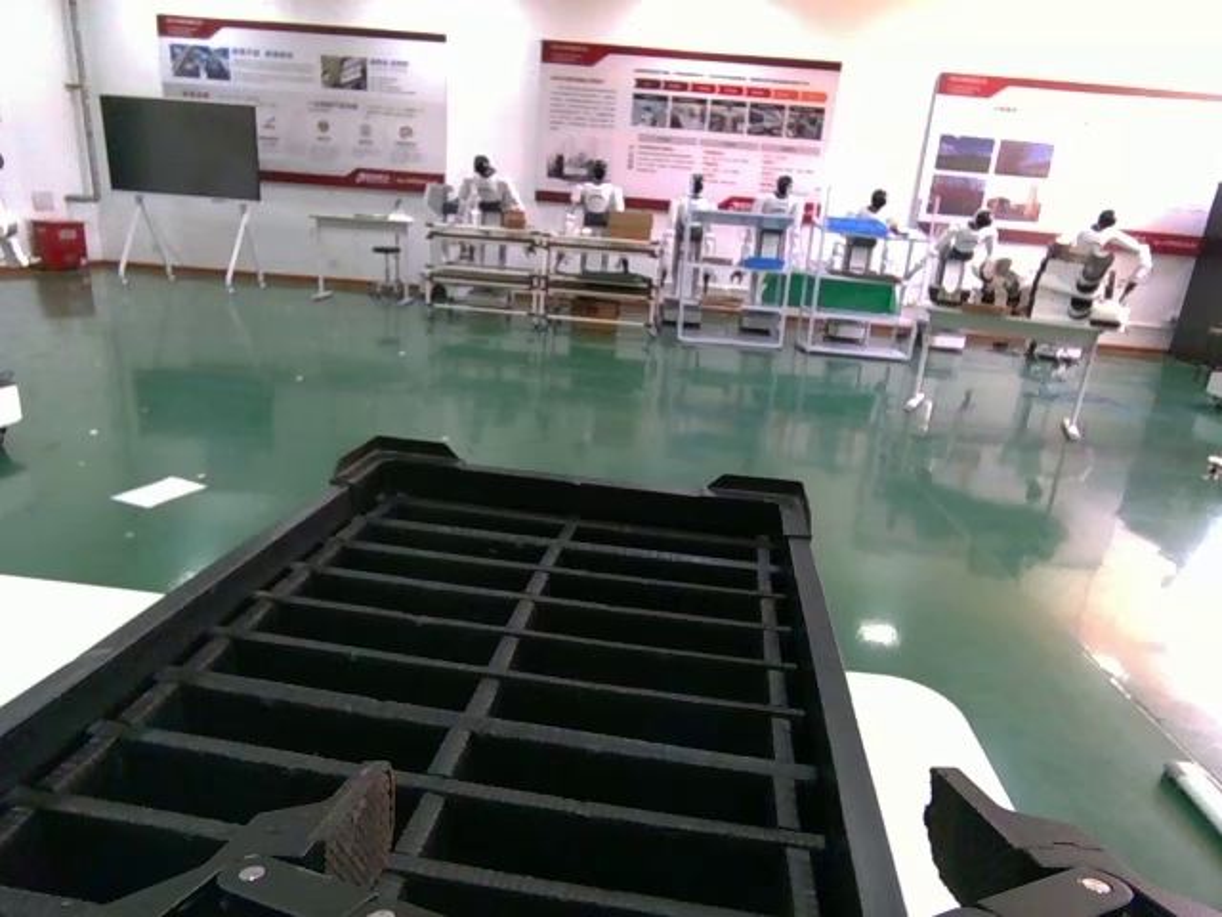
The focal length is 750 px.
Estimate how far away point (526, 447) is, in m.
3.279
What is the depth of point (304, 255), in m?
6.419
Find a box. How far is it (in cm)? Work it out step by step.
Location: (58, 237)
Opposite edges: (59, 220), (59, 270)
Apparent size = 270 - 220 = 50 px
True size ≈ 42.2 cm
Depth = focal length × true size / apparent size = 750 × 42.2 / 50 = 633.0 cm
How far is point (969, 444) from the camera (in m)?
4.024
